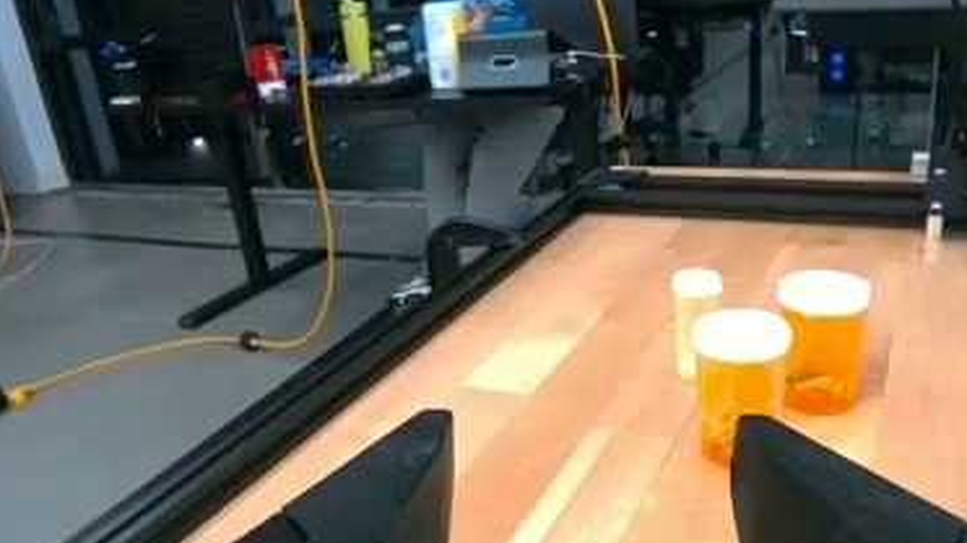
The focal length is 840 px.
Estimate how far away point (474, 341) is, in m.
0.566
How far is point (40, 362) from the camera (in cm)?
277.5
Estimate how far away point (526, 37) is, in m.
2.148
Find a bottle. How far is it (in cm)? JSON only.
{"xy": [354, 24], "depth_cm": 239.4}
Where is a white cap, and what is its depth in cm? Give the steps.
Position in the image: (822, 292)
Endpoints: (778, 293), (869, 293)
Apparent span = 869 - 778 = 91 px
True span ≈ 4.5 cm
Distance from the camera = focal length · true span / apparent span = 840 · 4.5 / 91 = 41.5 cm
